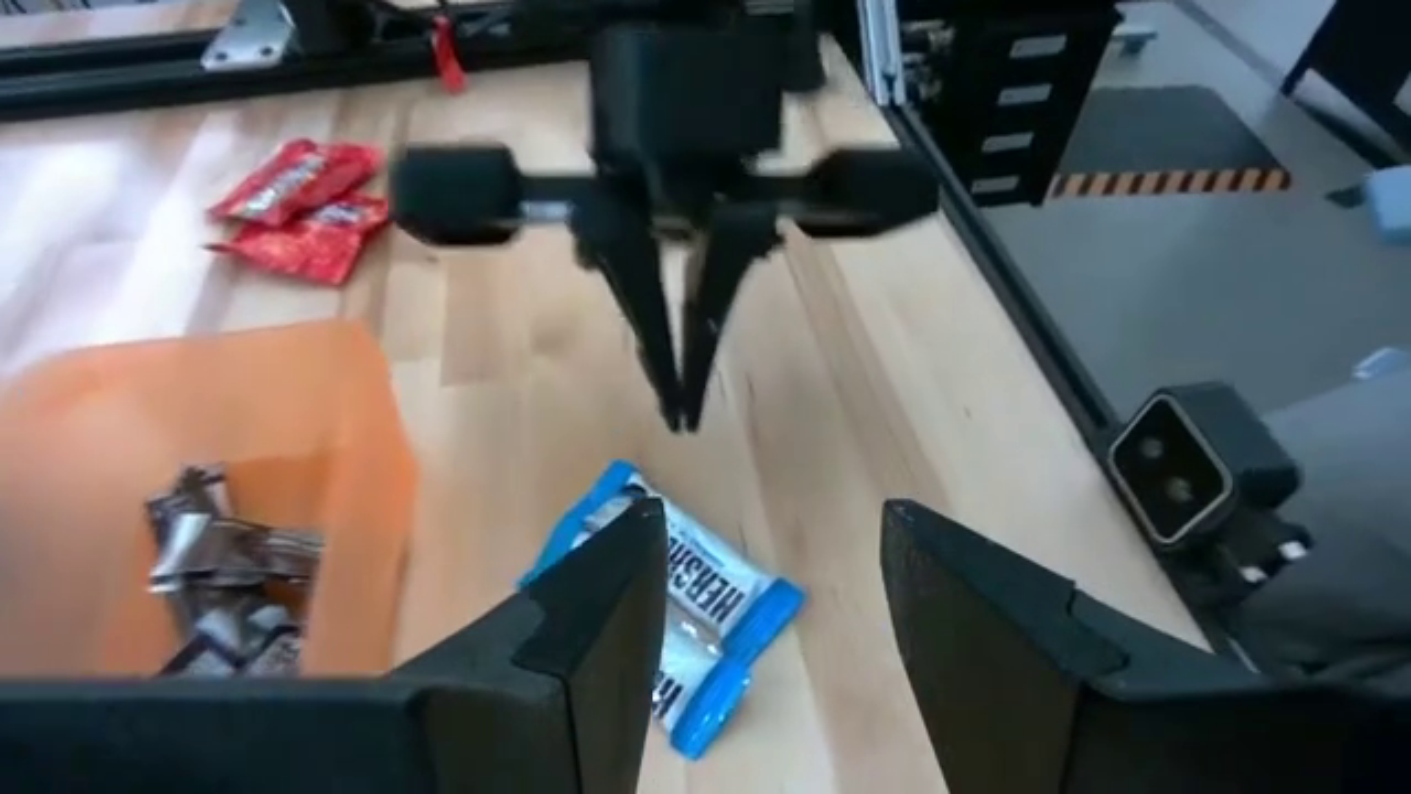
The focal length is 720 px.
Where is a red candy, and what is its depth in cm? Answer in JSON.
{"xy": [311, 173], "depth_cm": 42.1}
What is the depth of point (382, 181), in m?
0.43
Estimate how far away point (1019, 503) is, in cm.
28.2
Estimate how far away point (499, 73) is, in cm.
51.0
